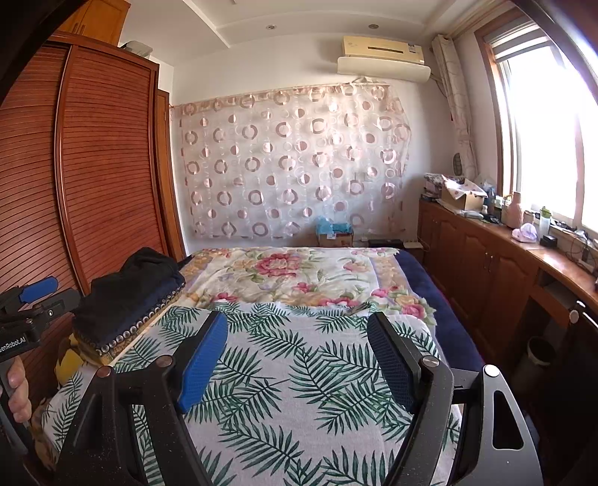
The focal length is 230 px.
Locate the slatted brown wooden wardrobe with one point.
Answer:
(93, 168)

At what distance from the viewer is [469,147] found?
153.6cm

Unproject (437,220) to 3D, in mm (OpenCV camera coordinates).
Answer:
(1257, -358, 1873)

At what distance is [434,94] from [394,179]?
1.027 meters

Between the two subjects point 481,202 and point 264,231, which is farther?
point 264,231

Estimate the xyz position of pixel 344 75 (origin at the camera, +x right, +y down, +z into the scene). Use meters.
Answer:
(0.421, -1.690, 1.671)

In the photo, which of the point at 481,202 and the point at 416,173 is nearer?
the point at 481,202

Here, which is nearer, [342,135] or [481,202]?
[481,202]

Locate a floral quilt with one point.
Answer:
(292, 273)

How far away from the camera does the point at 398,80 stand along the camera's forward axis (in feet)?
5.284

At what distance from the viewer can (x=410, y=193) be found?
2.027 meters

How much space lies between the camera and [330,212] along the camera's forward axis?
218.7 centimetres

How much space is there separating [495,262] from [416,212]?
106.7 cm

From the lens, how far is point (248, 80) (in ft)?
5.704

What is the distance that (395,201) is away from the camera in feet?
6.808

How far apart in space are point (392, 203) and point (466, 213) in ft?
2.426

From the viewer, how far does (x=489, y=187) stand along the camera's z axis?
1.468m

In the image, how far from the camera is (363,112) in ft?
5.885

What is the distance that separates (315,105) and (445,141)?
4.241ft
